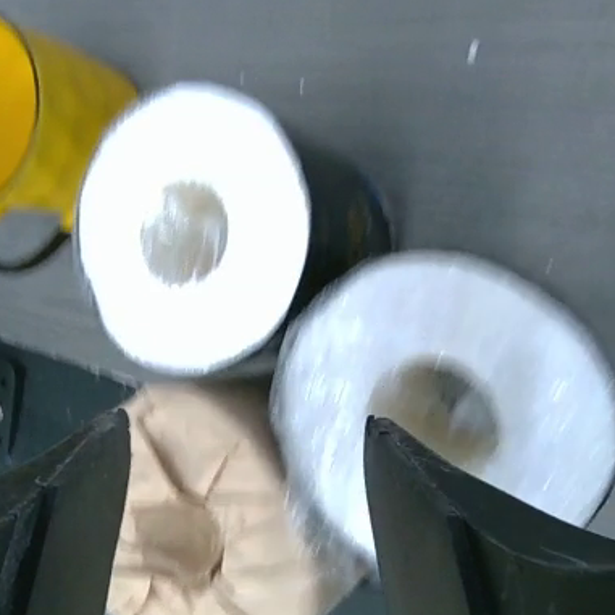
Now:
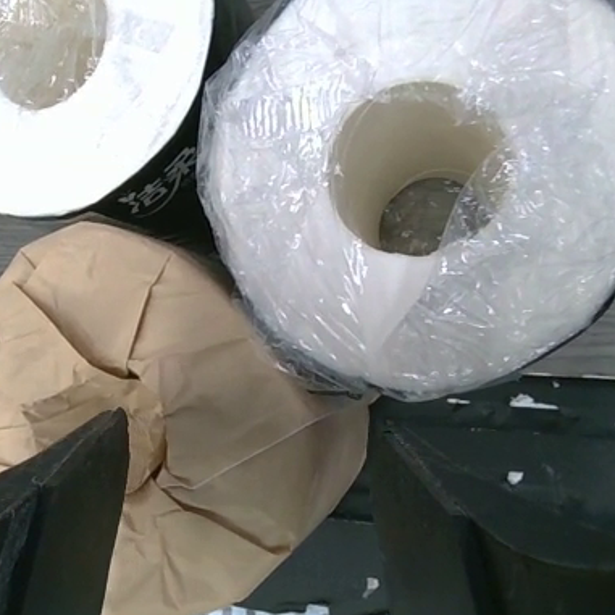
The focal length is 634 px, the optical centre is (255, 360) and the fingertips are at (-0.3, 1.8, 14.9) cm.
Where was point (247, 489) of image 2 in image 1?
[273, 604]
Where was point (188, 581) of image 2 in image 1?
out of view
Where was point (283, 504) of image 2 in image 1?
out of view
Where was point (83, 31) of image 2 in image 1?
[210, 237]
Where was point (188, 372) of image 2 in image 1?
[244, 519]
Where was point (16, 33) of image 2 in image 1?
[163, 223]
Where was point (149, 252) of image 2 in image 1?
[229, 430]
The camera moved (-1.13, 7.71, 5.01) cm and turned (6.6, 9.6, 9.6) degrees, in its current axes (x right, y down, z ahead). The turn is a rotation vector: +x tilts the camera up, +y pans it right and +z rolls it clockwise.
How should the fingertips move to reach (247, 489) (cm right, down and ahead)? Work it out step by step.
In image 1: (273, 604)
Lens distortion: small
Corrected for the turn = (273, 604) rotated by (-6.6, -9.6, -9.6) degrees = (214, 695)
Parallax in y = 695 − 489 = 206 px
Pixels from centre = 695 − 360 = 335 px
Depth = (focal length × move down − pixels from centre × move ahead) ÷ parallax = (634 × 7.71 − 335 × 5.01) ÷ 206 = (4888.14 − 1678.35) ÷ 206 = 3209.79 ÷ 206 = 15.6 cm
Right of the camera = (x − centre x) × depth ÷ focal length = (247 − 255) × 15.6 ÷ 634 = -0.2 cm
Down from the camera = (y − centre y) × depth ÷ focal length = (489 − 360) × 15.6 ÷ 634 = 3.2 cm
From the fingertips = (right, down, depth) − fingertips = (-0.2, 3.2, 15.6) − (-0.3, 1.8, 14.9) = (0.1, 1.4, 0.7) cm
Would closing now pinch that exact spot? maybe
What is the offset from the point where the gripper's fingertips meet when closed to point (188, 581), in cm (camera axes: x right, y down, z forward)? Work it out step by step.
In image 1: out of view, so can't triangulate
Estimated depth ≈ 15.5 cm
Right of the camera = (x − centre x) × depth ÷ focal length = (188 − 255) × 15.5 ÷ 634 = -1.6 cm
Down from the camera = (y − centre y) × depth ÷ focal length = (581 − 360) × 15.5 ÷ 634 = 5.4 cm
From the fingertips = (right, down, depth) − fingertips = (-1.6, 5.4, 15.5) − (-0.3, 1.8, 14.9) = (-1.3, 3.6, 0.6) cm
Would closing now pinch that exact spot? no
